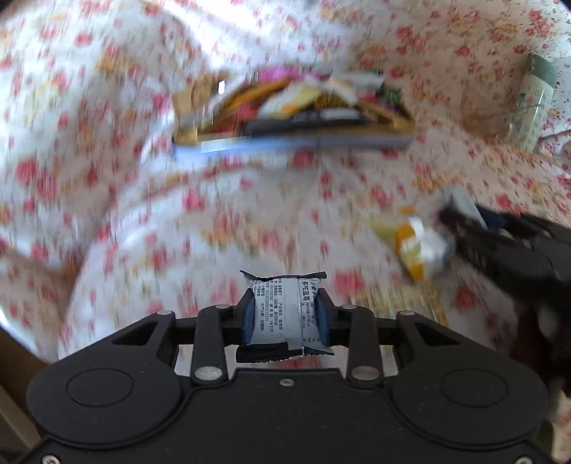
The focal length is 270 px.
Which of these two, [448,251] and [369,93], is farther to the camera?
[369,93]

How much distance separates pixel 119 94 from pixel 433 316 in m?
0.406

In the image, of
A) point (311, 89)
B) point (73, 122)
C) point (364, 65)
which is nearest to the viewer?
point (73, 122)

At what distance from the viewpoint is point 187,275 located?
0.703 feet

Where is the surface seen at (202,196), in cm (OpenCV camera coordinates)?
(-8.8, -3.7, 26.3)

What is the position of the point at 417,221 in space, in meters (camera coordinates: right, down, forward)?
(0.116, -0.010, 0.219)

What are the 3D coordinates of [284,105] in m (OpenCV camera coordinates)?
(-0.004, -0.141, 0.272)

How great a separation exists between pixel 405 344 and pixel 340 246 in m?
0.155

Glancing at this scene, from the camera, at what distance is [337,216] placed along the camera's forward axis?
0.247 metres

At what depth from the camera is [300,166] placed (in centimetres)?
28.5

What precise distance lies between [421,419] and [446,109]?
494mm

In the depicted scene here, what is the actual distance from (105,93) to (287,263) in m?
0.288

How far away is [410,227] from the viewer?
0.217 metres

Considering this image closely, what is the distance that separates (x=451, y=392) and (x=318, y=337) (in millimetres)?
75

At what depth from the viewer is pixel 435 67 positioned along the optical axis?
338mm

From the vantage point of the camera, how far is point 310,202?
0.257m

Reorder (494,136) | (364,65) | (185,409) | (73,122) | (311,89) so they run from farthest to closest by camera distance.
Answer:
1. (364,65)
2. (494,136)
3. (311,89)
4. (73,122)
5. (185,409)

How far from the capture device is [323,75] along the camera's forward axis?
33.0cm

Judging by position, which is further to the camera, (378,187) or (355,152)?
(355,152)

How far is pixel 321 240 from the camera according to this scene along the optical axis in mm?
232

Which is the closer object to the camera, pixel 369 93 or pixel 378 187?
pixel 378 187

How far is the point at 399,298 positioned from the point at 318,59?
397mm

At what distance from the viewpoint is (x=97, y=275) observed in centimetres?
21.3
